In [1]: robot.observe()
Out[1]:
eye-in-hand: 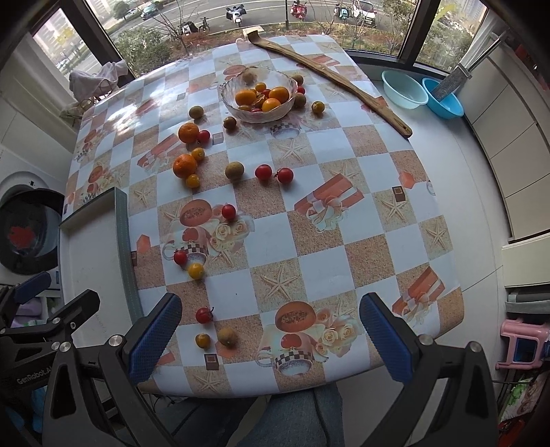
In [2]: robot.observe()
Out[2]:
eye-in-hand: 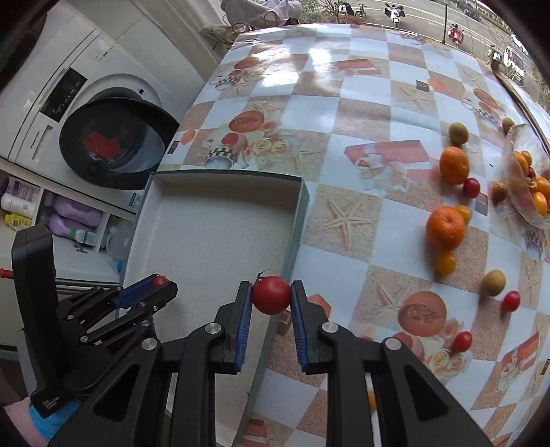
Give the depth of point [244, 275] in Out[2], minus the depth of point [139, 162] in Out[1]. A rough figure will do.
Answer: -0.13 metres
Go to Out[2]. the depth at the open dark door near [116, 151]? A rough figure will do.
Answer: about 0.50 metres
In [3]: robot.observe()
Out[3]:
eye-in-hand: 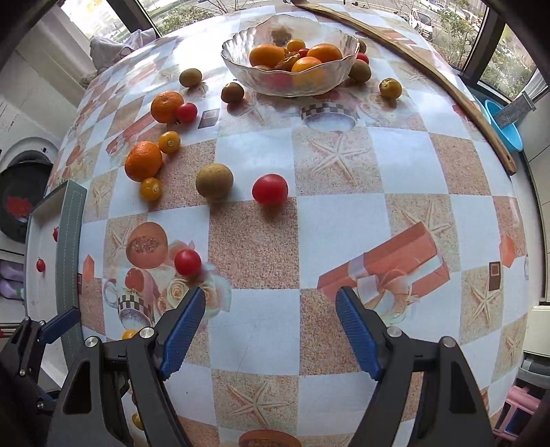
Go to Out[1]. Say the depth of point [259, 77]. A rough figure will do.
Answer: about 0.31 metres
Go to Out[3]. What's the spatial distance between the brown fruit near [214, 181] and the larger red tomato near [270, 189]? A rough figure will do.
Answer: about 0.04 metres
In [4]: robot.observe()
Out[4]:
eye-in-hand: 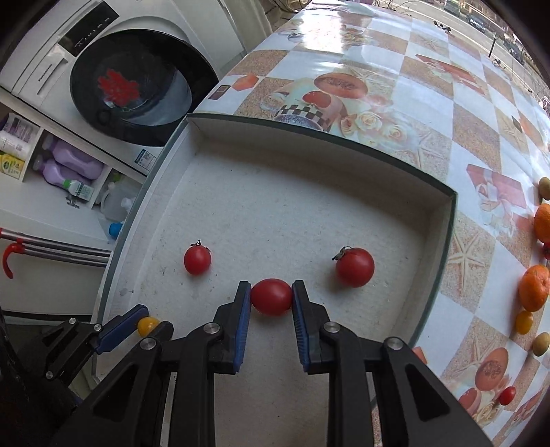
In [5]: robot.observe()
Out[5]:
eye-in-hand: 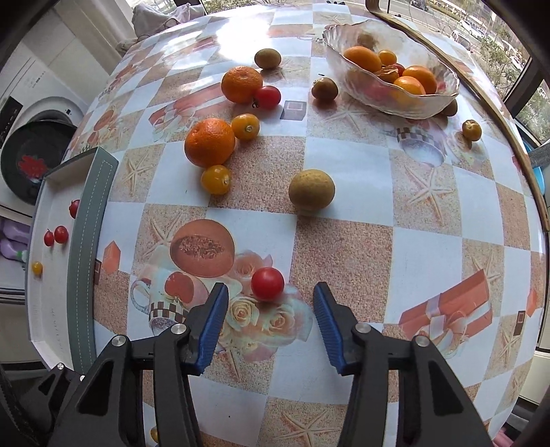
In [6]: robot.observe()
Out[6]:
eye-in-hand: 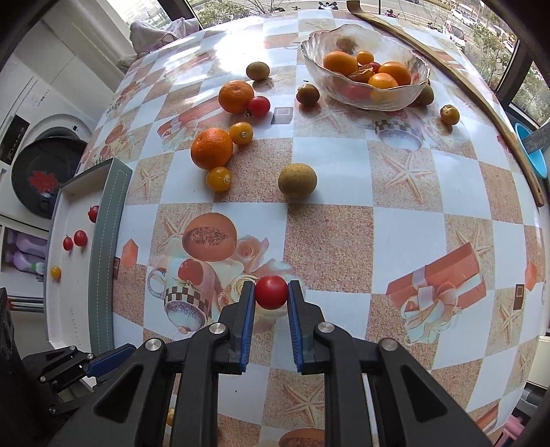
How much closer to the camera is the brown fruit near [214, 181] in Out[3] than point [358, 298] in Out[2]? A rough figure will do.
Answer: 0.03 metres
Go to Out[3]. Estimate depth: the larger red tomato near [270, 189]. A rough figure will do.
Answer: about 0.13 metres
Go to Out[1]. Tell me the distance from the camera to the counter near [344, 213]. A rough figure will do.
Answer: about 0.28 metres
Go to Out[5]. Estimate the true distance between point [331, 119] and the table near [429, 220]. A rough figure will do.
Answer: about 0.11 metres
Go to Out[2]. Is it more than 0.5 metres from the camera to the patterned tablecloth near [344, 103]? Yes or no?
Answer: no
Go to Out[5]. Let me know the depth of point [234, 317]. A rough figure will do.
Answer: about 0.13 metres
